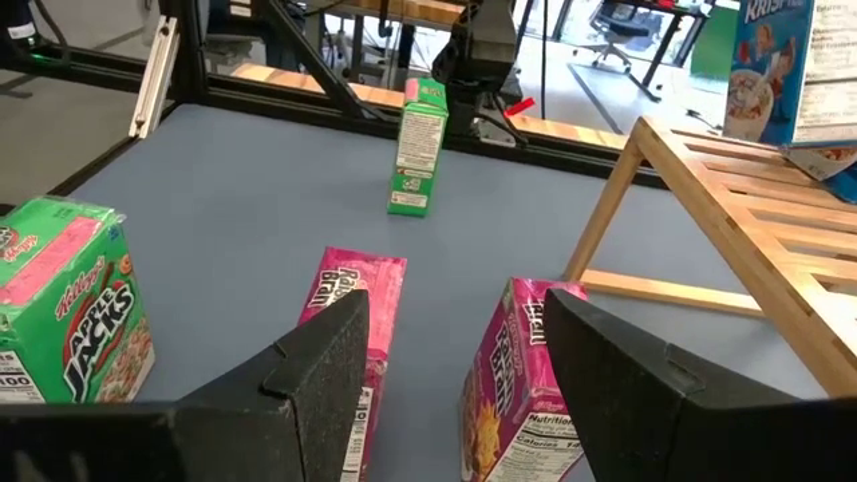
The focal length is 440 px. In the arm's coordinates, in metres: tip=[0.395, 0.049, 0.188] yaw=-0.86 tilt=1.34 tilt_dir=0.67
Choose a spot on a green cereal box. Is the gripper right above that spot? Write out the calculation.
Green cereal box: pixel (75, 339)
Going straight down, the gripper lands: below the image
Offset right in the image ≈ -0.153 m
Offset up in the image ≈ 0.057 m
Image right, in the arm's axes = (cos(yaw), sin(yaw)) = (cos(-0.86), sin(-0.86)) = (0.652, -0.758)
Image up, in the arm's axes = (-sin(yaw), cos(yaw)) = (0.758, 0.652)
Move = offset right × image right + offset up × image up = -0.153 × (0.652, -0.758) + 0.057 × (0.758, 0.652) = (-0.057, 0.153) m
Goal = tip + move = (0.395, 0.049) + (-0.057, 0.153) = (0.338, 0.202) m
Distance to move = √((-0.057)² + 0.153²) = 0.163 m
Lined up (within 0.02 m)? 0.163 ≥ 0.02, so no
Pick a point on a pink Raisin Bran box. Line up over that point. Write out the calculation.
Pink Raisin Bran box: pixel (352, 269)
Going straight down, the gripper lands: below the image
Offset right in the image ≈ -0.035 m
Offset up in the image ≈ 0.083 m
Image right, in the arm's axes = (cos(yaw), sin(yaw)) = (cos(-0.86), sin(-0.86)) = (0.652, -0.758)
Image up, in the arm's axes = (-sin(yaw), cos(yaw)) = (0.758, 0.652)
Move = offset right × image right + offset up × image up = -0.035 × (0.652, -0.758) + 0.083 × (0.758, 0.652) = (0.040, 0.081) m
Goal = tip + move = (0.395, 0.049) + (0.040, 0.081) = (0.435, 0.130) m
Distance to move = √(0.040² + 0.081²) = 0.090 m
Lined up to begin with (within 0.02 m)? 0.090 ≥ 0.02, so no
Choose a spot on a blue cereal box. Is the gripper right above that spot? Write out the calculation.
Blue cereal box: pixel (793, 79)
Going straight down, the gripper lands: below the image
Offset right in the image ≈ 0.199 m
Offset up in the image ≈ 0.182 m
Image right, in the arm's axes = (cos(yaw), sin(yaw)) = (cos(-0.86), sin(-0.86)) = (0.652, -0.758)
Image up, in the arm's axes = (-sin(yaw), cos(yaw)) = (0.758, 0.652)
Move = offset right × image right + offset up × image up = 0.199 × (0.652, -0.758) + 0.182 × (0.758, 0.652) = (0.268, -0.032) m
Goal = tip + move = (0.395, 0.049) + (0.268, -0.032) = (0.663, 0.017) m
Distance to move = √(0.268² + (-0.032)²) = 0.270 m
Lined up (within 0.02 m)? 0.270 ≥ 0.02, so no
